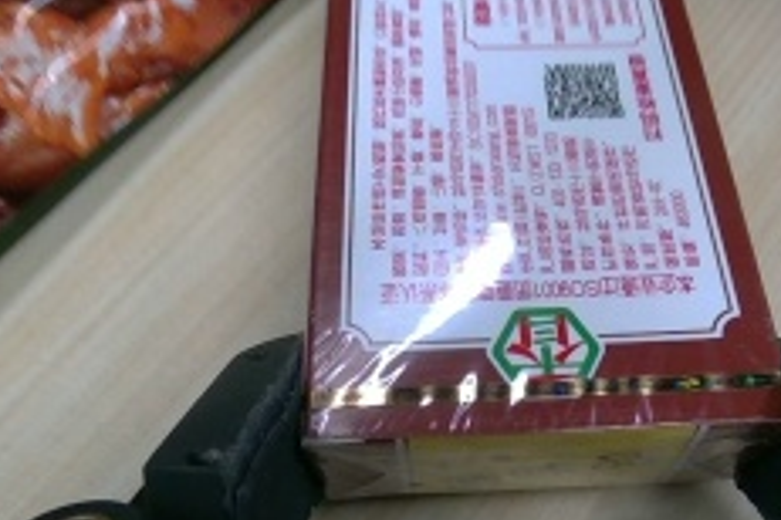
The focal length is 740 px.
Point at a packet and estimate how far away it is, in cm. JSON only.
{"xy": [542, 346], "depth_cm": 7.9}
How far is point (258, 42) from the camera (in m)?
0.148
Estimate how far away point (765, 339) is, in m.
0.079
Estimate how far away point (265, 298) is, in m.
0.124
